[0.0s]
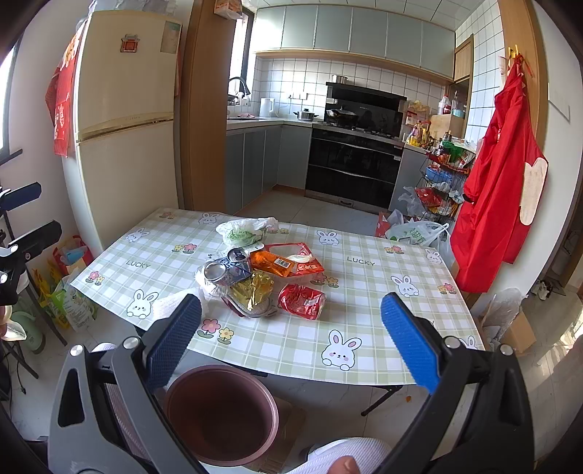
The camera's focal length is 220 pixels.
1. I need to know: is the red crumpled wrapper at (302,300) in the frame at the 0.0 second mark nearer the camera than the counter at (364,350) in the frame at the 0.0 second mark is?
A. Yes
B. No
B
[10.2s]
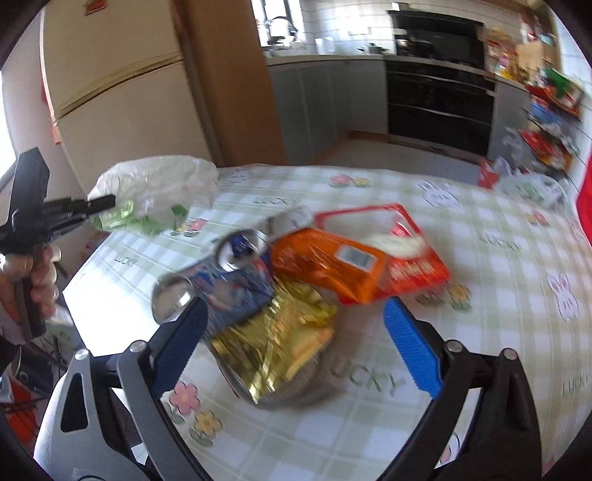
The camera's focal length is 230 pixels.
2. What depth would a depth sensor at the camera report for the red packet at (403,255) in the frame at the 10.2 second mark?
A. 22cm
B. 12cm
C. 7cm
A
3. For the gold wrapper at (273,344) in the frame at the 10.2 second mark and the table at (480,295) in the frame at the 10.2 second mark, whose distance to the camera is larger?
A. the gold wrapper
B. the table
B
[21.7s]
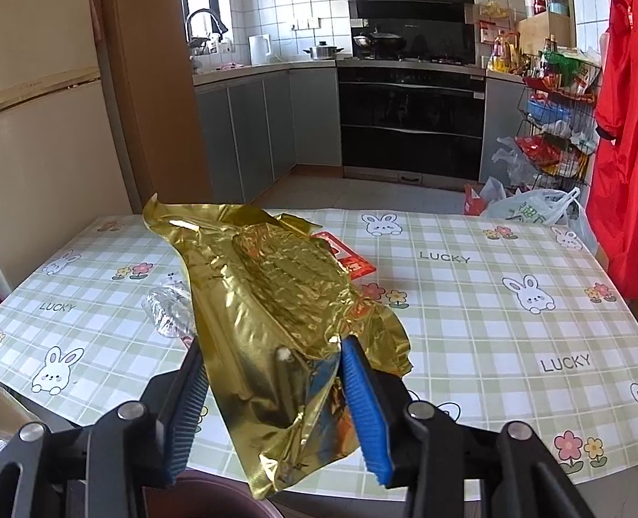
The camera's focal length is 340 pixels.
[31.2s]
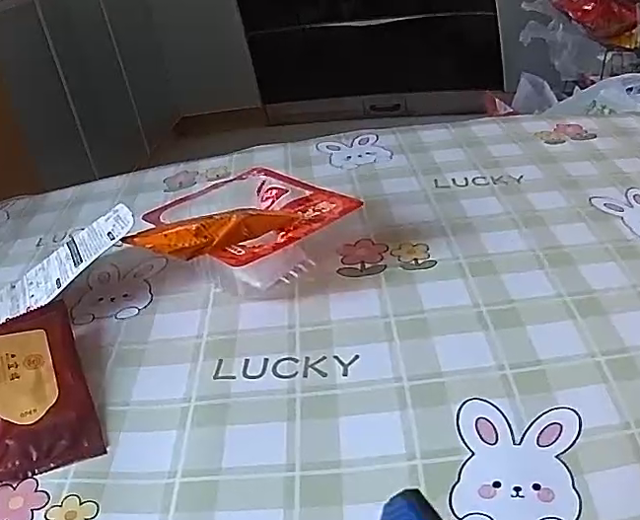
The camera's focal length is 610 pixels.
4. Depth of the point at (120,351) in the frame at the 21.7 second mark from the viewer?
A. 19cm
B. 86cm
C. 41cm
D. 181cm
C
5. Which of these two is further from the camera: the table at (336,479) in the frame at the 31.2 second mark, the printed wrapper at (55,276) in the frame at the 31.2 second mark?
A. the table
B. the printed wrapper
B
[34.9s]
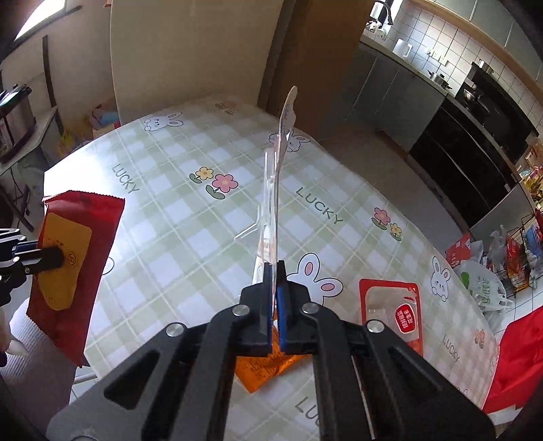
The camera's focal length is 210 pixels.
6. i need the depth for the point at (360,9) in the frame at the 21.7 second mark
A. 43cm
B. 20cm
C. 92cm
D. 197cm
D
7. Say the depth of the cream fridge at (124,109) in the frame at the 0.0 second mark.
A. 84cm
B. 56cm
B
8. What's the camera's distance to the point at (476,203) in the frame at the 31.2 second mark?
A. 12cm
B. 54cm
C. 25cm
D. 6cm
B
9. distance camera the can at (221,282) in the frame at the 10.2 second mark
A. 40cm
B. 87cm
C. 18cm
C
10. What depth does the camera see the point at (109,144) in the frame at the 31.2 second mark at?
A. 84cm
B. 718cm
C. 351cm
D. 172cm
D
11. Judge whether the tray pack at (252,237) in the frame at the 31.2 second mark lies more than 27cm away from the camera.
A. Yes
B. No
A
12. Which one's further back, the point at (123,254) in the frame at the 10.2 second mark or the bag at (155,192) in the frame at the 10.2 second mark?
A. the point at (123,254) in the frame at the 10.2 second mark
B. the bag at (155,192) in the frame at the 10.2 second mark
A
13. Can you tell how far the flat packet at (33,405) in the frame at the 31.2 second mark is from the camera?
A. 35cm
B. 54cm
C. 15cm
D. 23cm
A
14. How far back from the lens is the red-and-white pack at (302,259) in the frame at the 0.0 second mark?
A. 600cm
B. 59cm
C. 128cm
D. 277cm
B
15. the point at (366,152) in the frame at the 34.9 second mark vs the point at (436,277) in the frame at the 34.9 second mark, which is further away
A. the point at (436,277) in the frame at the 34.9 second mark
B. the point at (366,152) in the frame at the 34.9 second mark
B
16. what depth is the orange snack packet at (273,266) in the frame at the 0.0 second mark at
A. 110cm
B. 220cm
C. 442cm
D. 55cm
D
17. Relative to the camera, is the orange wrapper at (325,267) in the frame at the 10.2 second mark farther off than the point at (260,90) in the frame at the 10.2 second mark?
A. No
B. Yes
A
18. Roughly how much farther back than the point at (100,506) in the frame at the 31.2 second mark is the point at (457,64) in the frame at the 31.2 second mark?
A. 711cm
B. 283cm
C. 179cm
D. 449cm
C
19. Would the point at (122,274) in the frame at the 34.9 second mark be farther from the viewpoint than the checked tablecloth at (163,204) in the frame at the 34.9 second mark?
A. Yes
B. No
B
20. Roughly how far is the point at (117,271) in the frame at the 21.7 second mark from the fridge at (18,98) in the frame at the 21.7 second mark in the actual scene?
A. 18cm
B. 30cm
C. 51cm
C
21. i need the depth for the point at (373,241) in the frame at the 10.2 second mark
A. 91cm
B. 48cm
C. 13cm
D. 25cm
D
